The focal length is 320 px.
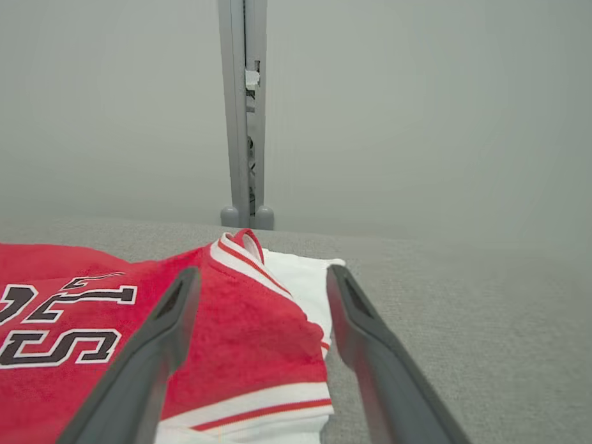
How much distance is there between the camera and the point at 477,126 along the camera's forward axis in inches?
22.50

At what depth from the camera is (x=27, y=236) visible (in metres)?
0.324

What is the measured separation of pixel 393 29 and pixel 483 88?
17.4 cm

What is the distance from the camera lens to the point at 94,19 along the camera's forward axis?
1.591 ft

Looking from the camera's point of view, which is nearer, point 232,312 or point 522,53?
point 232,312

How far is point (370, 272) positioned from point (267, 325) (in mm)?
171

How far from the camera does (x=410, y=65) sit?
0.528 meters

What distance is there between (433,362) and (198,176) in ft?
1.737

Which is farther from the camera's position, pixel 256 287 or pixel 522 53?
pixel 522 53

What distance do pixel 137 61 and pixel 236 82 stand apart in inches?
6.68

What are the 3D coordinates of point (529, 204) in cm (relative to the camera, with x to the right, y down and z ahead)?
(43.6, -3.2, 64.0)

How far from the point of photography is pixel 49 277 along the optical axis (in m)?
0.229

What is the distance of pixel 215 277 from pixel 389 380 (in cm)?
13.7

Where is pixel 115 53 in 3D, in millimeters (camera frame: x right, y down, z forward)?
(-301, -282, 510)

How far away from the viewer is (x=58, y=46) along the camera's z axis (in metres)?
0.500

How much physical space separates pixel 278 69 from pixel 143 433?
561 mm

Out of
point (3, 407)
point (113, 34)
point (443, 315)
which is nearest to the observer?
point (3, 407)

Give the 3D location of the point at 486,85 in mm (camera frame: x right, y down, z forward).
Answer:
(296, -213, 539)

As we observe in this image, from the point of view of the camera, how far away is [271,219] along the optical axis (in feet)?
2.221

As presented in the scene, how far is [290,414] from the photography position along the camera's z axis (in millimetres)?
162

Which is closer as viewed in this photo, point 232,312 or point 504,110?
point 232,312

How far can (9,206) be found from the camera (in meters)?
0.644

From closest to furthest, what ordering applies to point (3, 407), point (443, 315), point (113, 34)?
point (3, 407) < point (443, 315) < point (113, 34)
